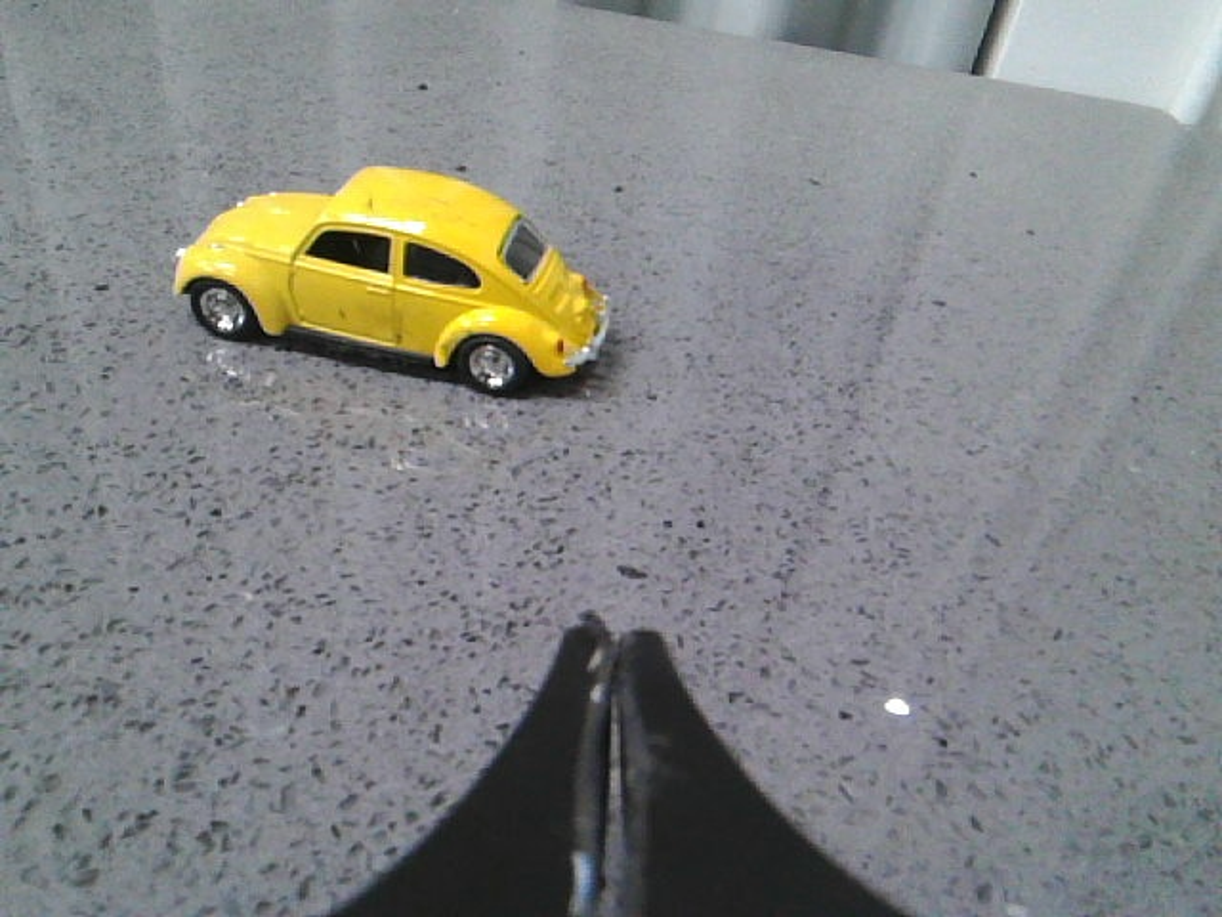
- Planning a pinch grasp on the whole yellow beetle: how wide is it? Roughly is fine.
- Just about 2 in.
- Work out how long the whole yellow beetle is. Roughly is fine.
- It comes to about 4 in.
